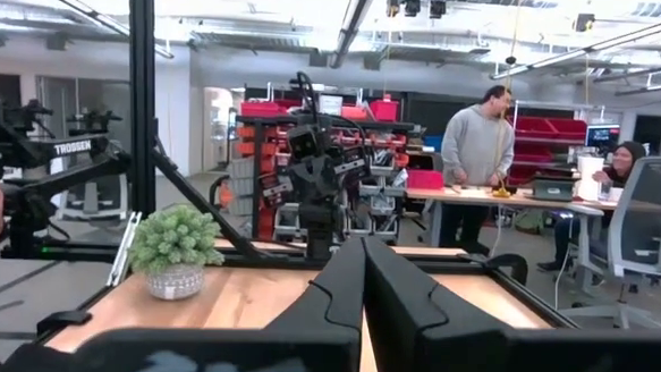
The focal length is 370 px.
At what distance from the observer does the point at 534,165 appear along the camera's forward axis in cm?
382.0

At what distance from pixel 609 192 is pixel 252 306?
9.012 feet

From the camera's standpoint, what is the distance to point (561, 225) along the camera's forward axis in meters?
3.06

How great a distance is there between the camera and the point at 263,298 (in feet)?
2.00

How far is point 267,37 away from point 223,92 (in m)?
0.93

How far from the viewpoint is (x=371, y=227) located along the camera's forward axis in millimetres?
2398

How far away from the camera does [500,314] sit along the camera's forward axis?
0.60m

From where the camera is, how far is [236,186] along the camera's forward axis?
282.3cm

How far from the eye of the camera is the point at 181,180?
0.71 metres

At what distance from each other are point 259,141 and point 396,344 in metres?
2.60

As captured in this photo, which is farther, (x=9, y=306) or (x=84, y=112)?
(x=84, y=112)

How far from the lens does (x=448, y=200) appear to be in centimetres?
233.5

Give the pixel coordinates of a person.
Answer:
(476, 148)

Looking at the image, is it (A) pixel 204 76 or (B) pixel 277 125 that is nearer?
(B) pixel 277 125

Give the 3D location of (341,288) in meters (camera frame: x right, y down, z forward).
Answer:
(0.002, 0.020, 0.071)

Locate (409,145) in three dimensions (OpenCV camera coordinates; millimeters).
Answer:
(554, -282, 2582)

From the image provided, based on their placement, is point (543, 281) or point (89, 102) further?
point (89, 102)

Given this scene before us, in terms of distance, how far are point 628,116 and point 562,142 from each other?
163.3cm
